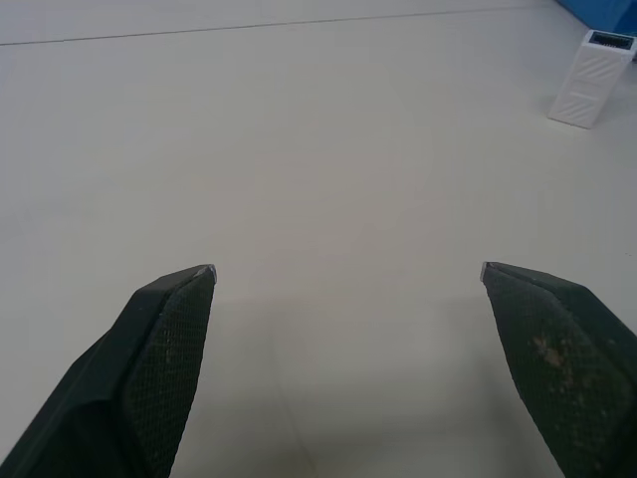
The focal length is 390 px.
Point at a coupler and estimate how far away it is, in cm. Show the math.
Position in the image: (591, 79)
Edges: (570, 67), (614, 87)
Apparent span = √((614 - 570)² + (87 - 67)²) = 48 px
Physical span ≈ 2.4 cm
Distance from the camera = focal length · physical span / apparent span = 390 · 2.4 / 48 = 19.5 cm
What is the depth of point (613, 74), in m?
0.186
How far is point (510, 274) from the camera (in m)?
0.091
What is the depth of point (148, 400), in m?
0.063
